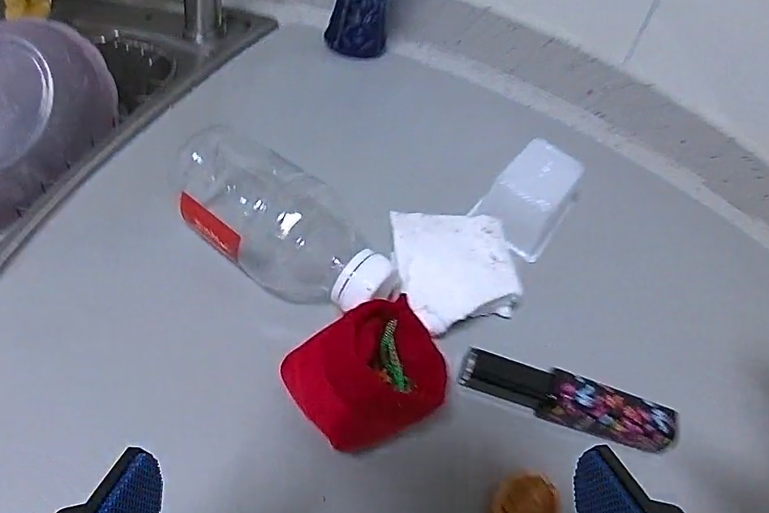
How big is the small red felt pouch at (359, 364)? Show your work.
True span: about 5.4 cm
Edge pixels: (331, 322), (404, 431)
Span in pixels = sqrt((404 - 331)^2 + (431 - 322)^2) = 131 px
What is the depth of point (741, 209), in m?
0.387
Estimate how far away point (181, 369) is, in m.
0.229
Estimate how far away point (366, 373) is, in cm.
17.9
